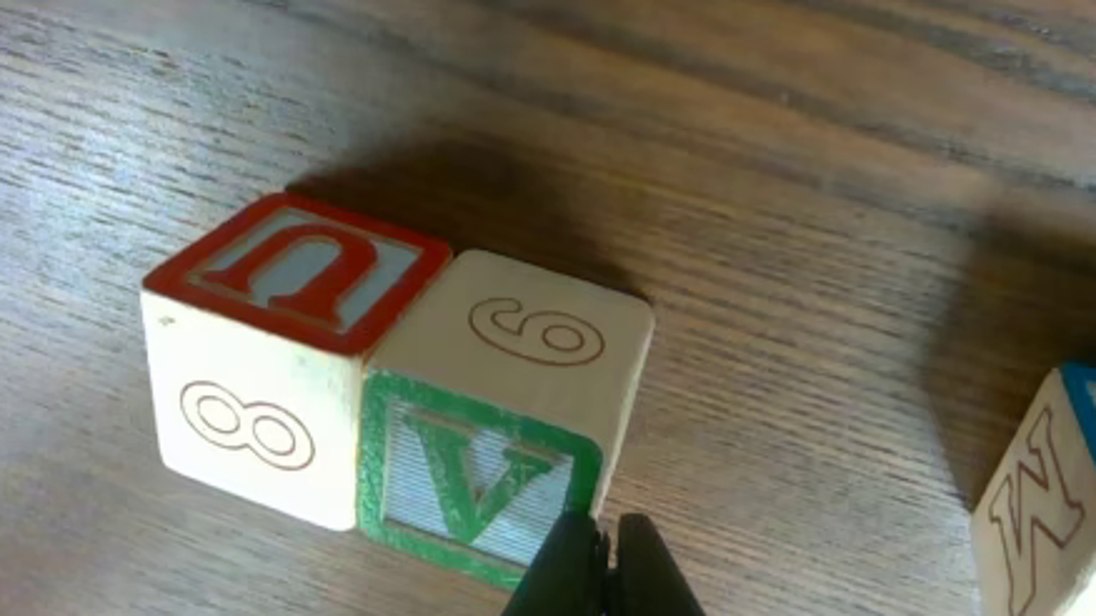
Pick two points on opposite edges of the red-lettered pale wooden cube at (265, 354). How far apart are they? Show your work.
Actual span ≈ 4.0 cm
Opposite edges: (219, 486), (320, 203)
Span in pixels = √((320 - 219)² + (486 - 203)²) = 300 px
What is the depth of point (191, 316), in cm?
9.4
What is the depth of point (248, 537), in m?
0.164
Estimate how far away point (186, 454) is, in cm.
10.6
